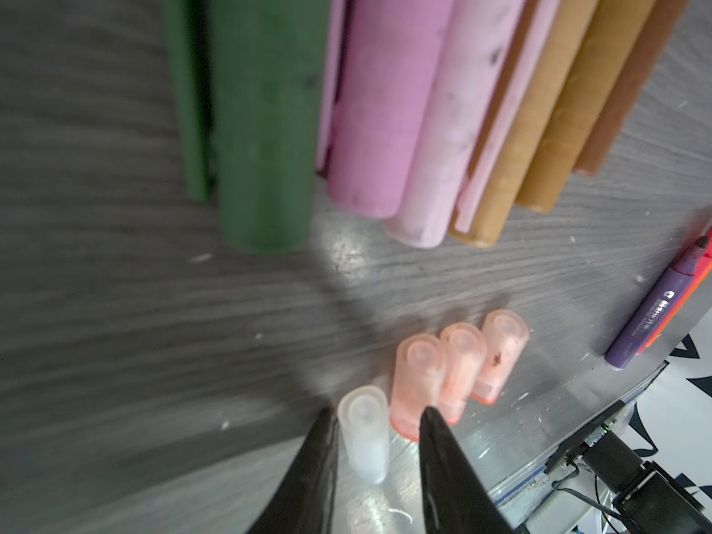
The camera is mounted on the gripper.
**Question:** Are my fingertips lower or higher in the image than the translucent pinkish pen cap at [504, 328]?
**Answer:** lower

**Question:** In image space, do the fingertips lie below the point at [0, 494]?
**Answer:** no

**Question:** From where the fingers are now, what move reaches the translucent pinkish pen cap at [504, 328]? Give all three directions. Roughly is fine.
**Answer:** 5 centimeters to the right; 2 centimeters up; 2 centimeters forward

